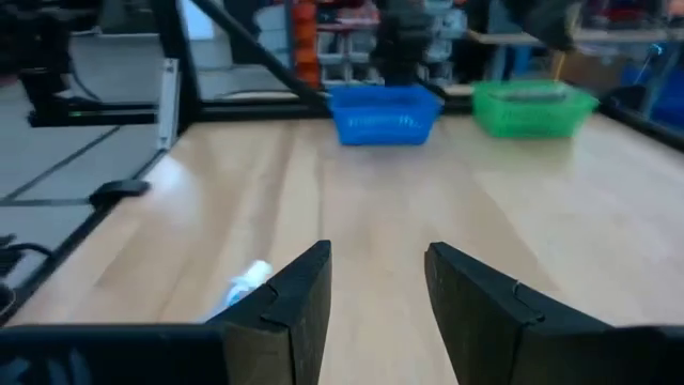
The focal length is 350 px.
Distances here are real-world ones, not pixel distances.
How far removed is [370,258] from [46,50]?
0.565 meters

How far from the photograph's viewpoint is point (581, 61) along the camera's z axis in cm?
259.3

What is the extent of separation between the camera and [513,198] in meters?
0.380

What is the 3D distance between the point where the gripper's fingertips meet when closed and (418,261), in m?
0.200

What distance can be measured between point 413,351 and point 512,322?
0.604 feet

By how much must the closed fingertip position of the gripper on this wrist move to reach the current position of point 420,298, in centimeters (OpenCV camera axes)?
(4.6, 5.9, 15.5)

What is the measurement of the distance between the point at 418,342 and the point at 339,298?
6.5 cm

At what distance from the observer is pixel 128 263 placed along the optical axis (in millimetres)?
301

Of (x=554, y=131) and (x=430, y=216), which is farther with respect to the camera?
(x=554, y=131)

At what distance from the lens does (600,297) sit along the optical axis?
26.2cm

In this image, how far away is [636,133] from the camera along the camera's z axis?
1.743 ft

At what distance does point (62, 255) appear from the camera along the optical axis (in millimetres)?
312

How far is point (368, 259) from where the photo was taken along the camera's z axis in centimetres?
30.3

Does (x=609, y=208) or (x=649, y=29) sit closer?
(x=609, y=208)

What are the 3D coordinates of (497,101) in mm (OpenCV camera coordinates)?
(221, -137, 508)

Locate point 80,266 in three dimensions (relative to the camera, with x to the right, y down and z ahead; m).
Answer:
(-0.227, 0.061, 0.298)

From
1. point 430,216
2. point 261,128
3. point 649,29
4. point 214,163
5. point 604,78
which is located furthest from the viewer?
point 604,78

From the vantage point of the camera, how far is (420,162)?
0.457 metres

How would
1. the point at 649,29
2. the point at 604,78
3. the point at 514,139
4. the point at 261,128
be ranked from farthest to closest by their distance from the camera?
1. the point at 604,78
2. the point at 649,29
3. the point at 261,128
4. the point at 514,139

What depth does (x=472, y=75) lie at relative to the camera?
6.699 feet

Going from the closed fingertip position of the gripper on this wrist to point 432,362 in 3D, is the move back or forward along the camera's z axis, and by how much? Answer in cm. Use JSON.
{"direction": "forward", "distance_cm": 11.1}

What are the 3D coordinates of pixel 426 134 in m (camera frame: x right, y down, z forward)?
(0.115, -0.087, 0.494)

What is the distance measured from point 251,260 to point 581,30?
2.417 m

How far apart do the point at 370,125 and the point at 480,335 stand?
424 millimetres

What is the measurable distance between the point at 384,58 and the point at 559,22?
24.4 centimetres

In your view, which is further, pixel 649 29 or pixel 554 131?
pixel 649 29

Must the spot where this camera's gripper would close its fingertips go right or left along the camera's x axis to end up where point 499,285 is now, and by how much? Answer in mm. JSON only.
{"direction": "right", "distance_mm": 23}
